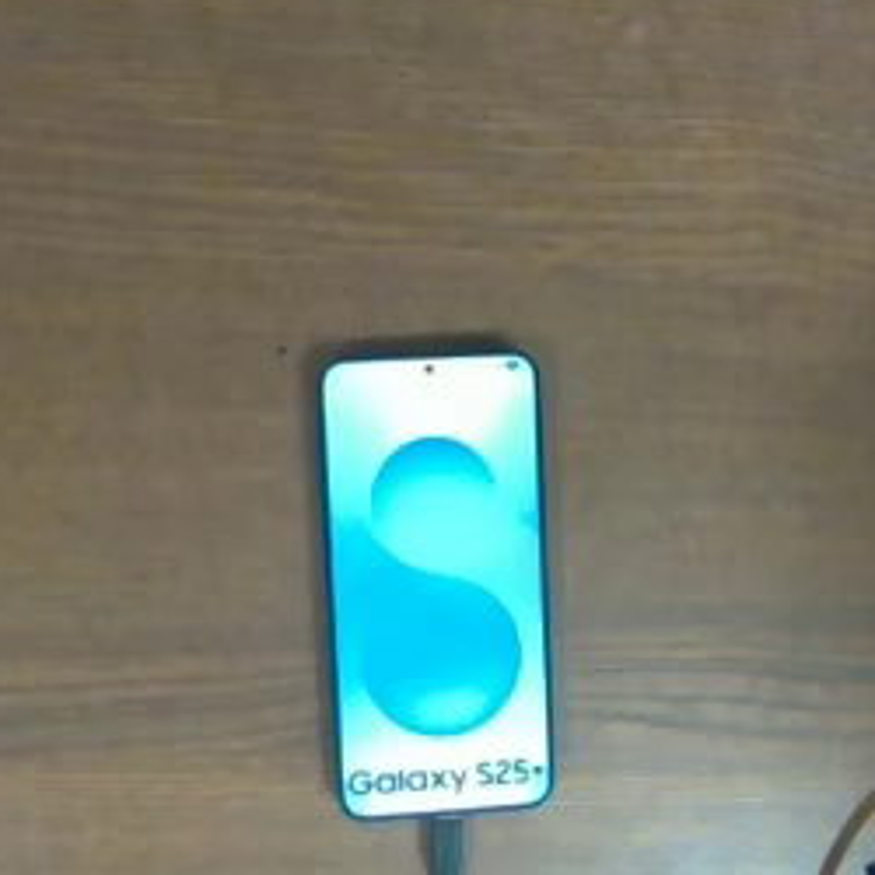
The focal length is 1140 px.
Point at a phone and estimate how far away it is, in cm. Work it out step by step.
Pixel: (435, 565)
Edges: (428, 358), (448, 812)
Size in pixels = sqrt((448 - 428)^2 + (812 - 358)^2) = 454 px
Actual size: about 15.7 cm
Distance from the camera = focal length * actual size / size in pixels = 1140 * 15.7 / 454 = 39.4 cm
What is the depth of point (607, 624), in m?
0.407
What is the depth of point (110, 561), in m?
0.385
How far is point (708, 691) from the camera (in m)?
0.412
